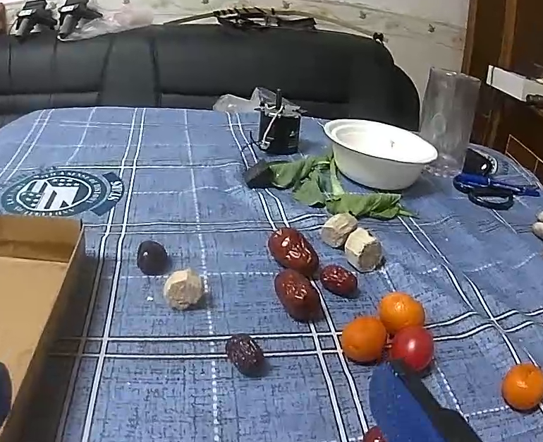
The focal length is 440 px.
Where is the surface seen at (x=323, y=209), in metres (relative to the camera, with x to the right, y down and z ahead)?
(0.054, -0.012, 0.451)

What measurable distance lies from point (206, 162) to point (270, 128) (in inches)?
3.83

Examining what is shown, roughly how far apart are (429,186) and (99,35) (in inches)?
47.05

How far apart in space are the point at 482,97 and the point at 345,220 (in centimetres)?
117.3

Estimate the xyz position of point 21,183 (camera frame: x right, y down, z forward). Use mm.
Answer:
(-279, -44, 430)

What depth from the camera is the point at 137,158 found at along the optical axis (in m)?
0.517

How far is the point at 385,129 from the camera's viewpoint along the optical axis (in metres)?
0.584

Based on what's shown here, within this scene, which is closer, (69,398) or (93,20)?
(69,398)

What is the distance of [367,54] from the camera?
1.366 meters

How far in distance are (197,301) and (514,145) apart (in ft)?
3.575

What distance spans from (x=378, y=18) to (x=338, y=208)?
132.0 centimetres

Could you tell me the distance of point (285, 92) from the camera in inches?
53.47

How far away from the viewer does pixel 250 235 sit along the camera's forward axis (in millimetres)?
388

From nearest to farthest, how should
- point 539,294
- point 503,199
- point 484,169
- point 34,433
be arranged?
point 34,433 → point 539,294 → point 503,199 → point 484,169

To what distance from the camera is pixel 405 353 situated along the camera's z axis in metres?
0.254

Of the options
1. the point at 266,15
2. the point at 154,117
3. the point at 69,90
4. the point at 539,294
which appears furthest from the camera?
the point at 266,15

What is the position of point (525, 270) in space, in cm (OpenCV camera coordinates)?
(26.5, 4.7, 39.0)

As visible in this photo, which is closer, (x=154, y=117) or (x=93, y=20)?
(x=154, y=117)

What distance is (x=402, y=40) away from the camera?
1510 mm

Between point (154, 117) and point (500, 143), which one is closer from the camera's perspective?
point (154, 117)

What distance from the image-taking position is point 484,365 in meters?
0.275

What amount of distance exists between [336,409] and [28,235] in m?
0.259

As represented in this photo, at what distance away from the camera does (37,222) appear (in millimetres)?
299
